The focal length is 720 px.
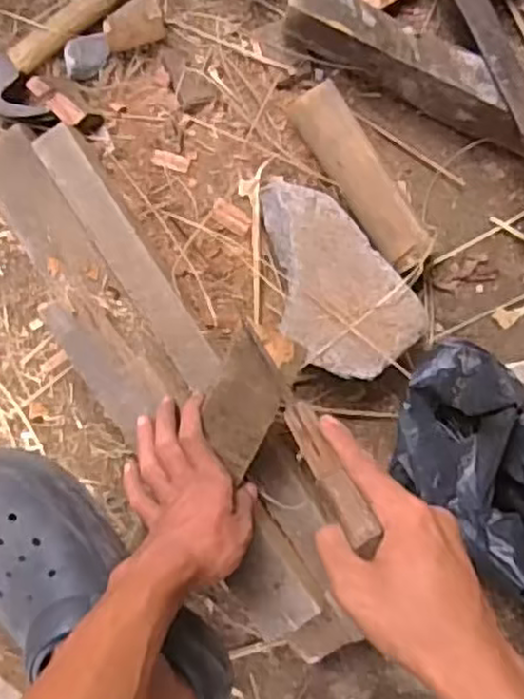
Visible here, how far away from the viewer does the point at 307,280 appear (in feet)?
2.075

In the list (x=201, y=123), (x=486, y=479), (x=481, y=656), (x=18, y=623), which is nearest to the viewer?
(x=481, y=656)

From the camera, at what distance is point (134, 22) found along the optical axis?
661 mm

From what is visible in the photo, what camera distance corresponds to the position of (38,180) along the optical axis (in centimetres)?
65.3

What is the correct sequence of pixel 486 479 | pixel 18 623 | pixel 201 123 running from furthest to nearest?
pixel 201 123, pixel 486 479, pixel 18 623

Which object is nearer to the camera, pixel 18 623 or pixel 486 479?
pixel 18 623

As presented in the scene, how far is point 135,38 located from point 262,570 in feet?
1.662

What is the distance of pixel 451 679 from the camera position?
37.1 centimetres

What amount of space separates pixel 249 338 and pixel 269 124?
241 mm

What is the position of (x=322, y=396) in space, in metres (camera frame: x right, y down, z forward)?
(0.059, 0.045, 0.715)

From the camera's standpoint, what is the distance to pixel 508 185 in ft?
2.299

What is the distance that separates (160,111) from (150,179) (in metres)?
0.067

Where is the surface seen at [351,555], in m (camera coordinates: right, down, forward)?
(0.049, 0.113, 0.413)

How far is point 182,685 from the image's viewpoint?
0.562m

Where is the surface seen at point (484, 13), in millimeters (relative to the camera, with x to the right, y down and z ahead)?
(197, -298, 628)

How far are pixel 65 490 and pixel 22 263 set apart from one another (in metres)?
0.244

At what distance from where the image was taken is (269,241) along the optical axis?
2.235 feet

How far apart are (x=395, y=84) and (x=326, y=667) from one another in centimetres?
56.5

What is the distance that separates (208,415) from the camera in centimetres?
58.1

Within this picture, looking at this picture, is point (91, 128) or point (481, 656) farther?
point (91, 128)

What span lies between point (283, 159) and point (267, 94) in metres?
0.064

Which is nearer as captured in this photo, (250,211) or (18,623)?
(18,623)

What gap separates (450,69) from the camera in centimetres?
62.4
